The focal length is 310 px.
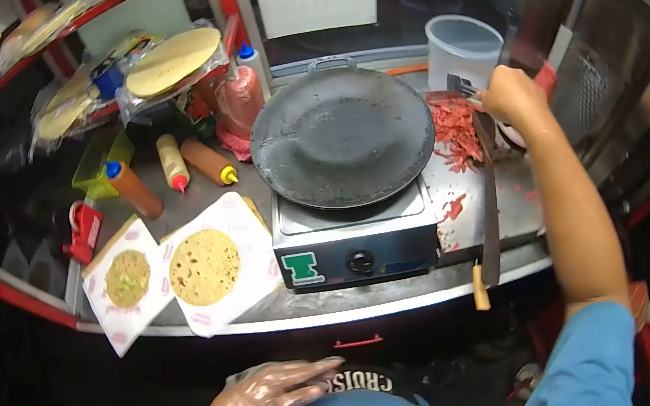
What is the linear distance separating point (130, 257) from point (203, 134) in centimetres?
37.3

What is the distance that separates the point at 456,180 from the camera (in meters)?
0.602

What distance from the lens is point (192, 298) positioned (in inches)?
22.64

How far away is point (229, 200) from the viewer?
67.5 cm

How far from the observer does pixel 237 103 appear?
0.648 m

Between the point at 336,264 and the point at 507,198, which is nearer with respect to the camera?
the point at 336,264

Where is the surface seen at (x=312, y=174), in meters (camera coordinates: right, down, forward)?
(-0.021, -0.047, 0.513)

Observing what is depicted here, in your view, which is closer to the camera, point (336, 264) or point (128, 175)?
point (336, 264)

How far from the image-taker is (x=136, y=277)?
0.607 metres

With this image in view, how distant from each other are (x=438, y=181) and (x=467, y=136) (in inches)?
5.54

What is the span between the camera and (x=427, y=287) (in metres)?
0.541

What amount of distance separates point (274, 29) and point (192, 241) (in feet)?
1.833

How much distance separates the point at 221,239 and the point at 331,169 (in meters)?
0.299

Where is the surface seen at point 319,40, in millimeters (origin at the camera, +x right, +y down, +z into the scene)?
(-20, -569, 976)

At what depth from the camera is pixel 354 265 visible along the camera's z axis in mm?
503

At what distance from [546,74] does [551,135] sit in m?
0.234

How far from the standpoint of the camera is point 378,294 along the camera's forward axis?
549mm

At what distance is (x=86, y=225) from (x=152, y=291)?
0.969ft

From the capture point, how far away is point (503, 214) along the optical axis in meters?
0.549

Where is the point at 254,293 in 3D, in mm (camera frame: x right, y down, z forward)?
(-138, 177, 576)
